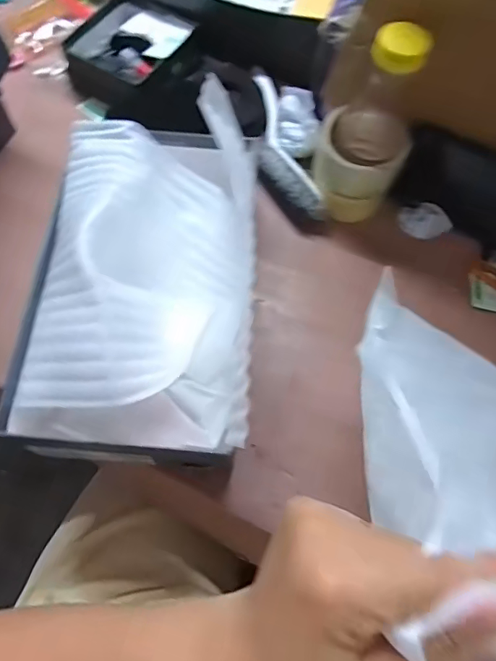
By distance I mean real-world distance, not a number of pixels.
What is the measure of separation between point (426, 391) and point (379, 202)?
0.944 ft

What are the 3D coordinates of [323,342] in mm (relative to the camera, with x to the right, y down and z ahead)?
(73, 11, 500)

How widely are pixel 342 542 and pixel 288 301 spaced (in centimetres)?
34.4

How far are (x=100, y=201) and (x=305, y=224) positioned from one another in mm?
234

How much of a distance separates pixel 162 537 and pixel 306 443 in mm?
173

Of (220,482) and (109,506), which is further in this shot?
(109,506)

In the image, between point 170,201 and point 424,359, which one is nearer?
point 424,359

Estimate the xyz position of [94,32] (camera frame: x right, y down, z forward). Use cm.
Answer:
(-18.3, -35.6, 58.4)

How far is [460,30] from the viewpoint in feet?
1.555

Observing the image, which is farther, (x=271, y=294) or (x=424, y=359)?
(x=271, y=294)

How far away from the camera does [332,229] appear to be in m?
0.550

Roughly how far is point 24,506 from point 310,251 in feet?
2.763

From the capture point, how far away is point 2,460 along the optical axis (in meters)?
1.070

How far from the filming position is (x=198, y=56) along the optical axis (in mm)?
618

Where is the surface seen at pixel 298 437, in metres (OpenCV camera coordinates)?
(0.045, 0.096, 0.468)

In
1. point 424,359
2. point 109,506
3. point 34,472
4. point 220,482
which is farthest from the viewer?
point 34,472

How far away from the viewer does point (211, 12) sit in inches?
24.11

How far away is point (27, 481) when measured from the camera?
3.444 feet

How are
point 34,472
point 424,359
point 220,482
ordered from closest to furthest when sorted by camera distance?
point 424,359 → point 220,482 → point 34,472

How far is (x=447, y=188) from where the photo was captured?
0.661 m

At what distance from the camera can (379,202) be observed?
53.6 centimetres

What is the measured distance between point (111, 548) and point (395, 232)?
428 millimetres

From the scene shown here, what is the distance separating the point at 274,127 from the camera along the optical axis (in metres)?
0.572
